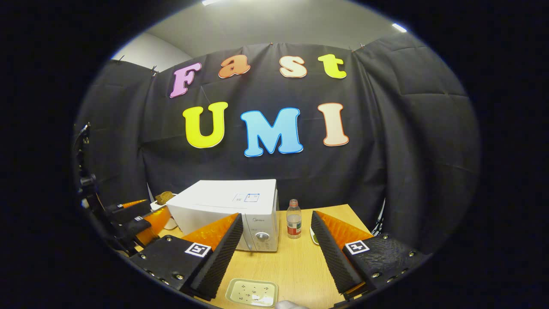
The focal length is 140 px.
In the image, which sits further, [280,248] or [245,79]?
[245,79]

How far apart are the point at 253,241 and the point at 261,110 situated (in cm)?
73.0

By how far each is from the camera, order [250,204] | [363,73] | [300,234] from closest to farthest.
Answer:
[250,204] < [300,234] < [363,73]

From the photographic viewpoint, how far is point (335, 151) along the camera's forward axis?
0.748 m

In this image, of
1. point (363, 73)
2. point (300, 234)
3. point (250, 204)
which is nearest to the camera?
point (250, 204)

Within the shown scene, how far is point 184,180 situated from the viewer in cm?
79.5

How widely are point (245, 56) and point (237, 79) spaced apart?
23.6cm

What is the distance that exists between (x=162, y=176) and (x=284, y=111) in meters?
1.024

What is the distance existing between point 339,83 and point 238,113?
2.270 feet

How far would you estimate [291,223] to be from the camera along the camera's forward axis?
45.1 cm

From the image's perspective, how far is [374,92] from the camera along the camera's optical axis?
0.630 m

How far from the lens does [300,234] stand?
48.8cm

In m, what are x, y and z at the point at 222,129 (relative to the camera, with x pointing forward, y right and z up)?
(0.755, -0.312, 0.187)

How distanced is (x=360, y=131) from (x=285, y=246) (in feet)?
2.651

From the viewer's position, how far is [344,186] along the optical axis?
76.2 cm

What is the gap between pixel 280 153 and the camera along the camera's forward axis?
76.7cm

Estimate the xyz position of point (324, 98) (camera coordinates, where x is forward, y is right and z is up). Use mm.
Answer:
(725, 296, 407)

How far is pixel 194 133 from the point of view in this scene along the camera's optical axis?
750mm

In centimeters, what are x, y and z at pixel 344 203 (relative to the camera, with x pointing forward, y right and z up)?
(77.1, 45.0, -33.9)

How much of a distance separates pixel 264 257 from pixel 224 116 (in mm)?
828

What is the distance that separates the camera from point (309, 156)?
76.2 centimetres

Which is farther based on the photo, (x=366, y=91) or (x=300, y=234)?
(x=366, y=91)

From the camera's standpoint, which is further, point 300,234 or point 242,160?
point 242,160
